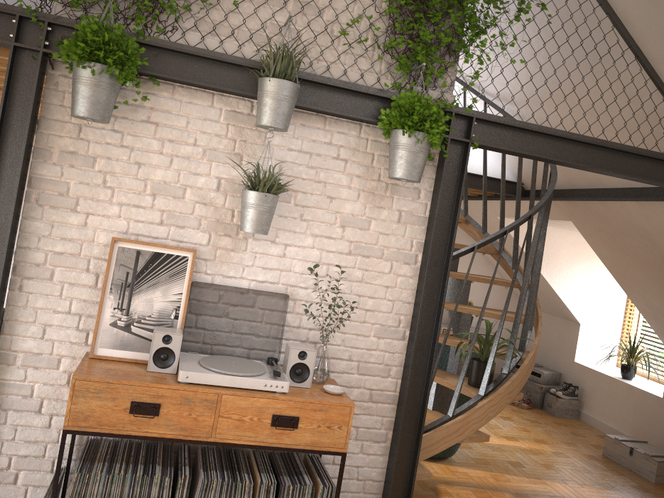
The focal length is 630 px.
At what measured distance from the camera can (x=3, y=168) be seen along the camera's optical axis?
9.68 ft

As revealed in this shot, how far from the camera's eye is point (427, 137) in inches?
124

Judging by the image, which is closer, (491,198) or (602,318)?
(491,198)

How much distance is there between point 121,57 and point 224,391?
158cm

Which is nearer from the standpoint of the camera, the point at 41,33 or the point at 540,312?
the point at 41,33

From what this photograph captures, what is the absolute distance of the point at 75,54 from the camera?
2.73 metres

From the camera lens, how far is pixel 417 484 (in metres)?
4.72

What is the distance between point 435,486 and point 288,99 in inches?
125

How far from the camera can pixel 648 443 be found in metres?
6.19

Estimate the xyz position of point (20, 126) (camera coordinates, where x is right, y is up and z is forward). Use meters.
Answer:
(-1.47, 0.58, 2.95)

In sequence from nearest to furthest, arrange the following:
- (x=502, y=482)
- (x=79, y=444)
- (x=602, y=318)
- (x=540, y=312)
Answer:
(x=79, y=444) < (x=540, y=312) < (x=502, y=482) < (x=602, y=318)

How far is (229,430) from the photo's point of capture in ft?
9.44

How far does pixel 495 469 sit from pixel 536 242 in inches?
86.5

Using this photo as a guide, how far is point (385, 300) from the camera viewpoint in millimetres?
3492

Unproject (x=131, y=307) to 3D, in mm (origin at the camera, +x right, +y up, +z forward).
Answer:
(-977, -286, 3091)

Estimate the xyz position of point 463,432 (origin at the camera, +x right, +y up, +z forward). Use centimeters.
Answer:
(78, -109, 381)

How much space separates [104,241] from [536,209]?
263cm

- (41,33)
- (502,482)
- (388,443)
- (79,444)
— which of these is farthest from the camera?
(502,482)

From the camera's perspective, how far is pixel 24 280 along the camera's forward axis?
3051mm

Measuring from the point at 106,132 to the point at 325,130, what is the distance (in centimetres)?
111

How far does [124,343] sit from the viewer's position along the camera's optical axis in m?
3.07

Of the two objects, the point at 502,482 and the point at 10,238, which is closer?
the point at 10,238

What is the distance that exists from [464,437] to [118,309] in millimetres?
2137
